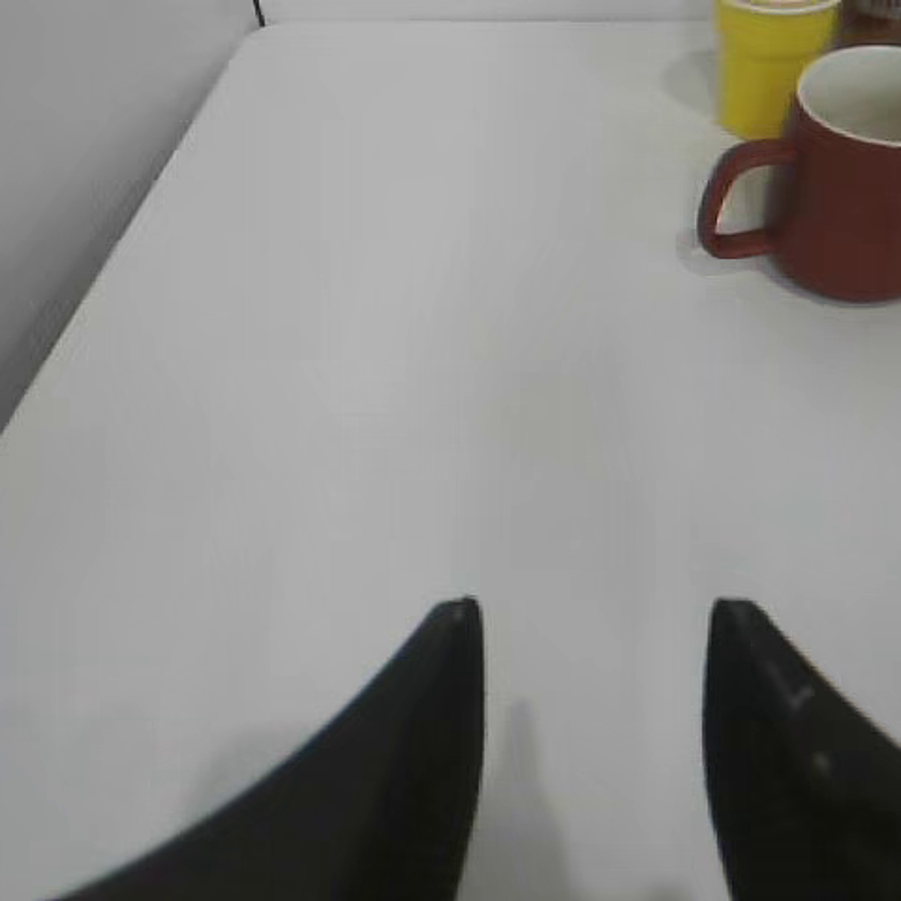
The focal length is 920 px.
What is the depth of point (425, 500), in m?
0.352
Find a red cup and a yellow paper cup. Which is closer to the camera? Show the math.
Red cup: pixel (881, 149), depth ≈ 36.6 cm
Yellow paper cup: pixel (768, 38), depth ≈ 46.0 cm
Comparison: 36.6 < 46.0
Answer: red cup
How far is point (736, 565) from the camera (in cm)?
32.9
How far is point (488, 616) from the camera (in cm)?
31.9
